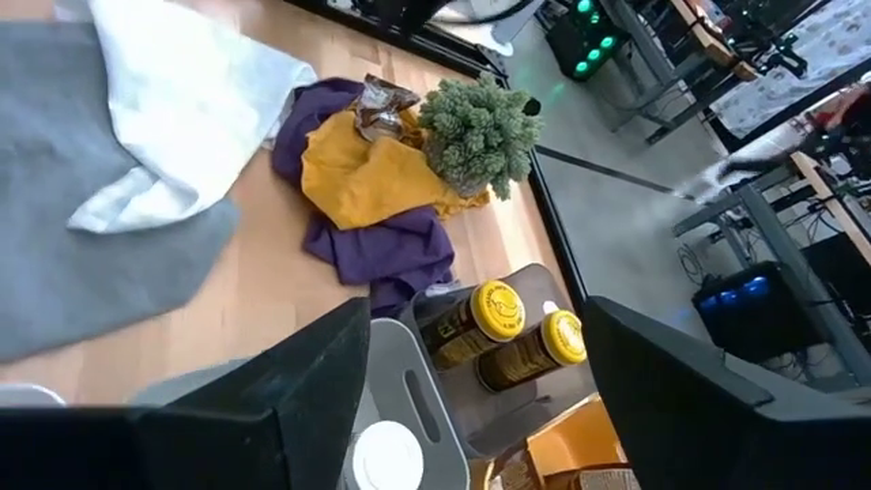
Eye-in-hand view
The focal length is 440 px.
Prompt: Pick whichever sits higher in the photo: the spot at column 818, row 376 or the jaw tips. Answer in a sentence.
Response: The jaw tips are higher in the photo.

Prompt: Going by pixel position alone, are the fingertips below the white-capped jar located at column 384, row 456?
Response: No.

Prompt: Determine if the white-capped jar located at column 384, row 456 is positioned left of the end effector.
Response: yes

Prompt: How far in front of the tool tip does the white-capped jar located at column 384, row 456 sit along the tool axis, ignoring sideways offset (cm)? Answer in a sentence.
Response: Along the gripper's pointing direction, the white-capped jar located at column 384, row 456 lies ahead of the fingertips by 9.8 cm.

